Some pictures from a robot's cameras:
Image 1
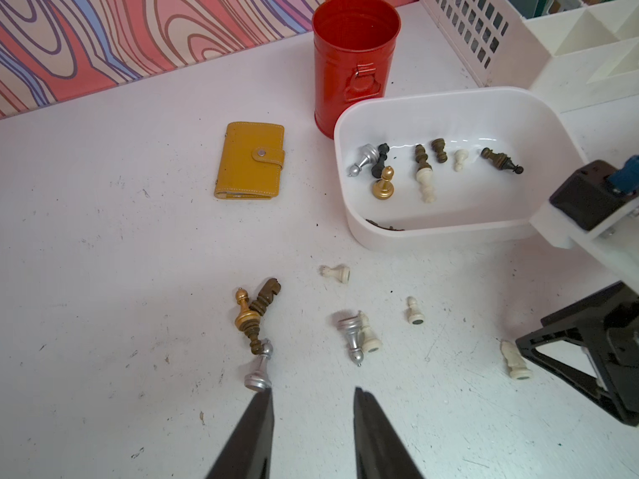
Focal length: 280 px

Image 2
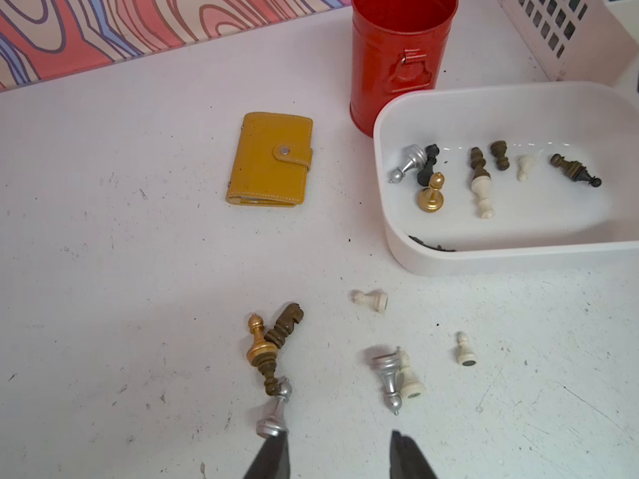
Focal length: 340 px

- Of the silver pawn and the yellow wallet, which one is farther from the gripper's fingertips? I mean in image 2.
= yellow wallet
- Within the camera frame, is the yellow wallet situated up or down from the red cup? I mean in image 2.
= down
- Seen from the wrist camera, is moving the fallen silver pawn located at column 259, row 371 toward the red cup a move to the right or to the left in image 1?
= right
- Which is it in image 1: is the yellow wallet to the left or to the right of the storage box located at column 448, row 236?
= left
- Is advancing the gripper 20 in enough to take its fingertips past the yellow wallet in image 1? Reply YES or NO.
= YES
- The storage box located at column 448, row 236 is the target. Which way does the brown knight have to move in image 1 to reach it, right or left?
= right
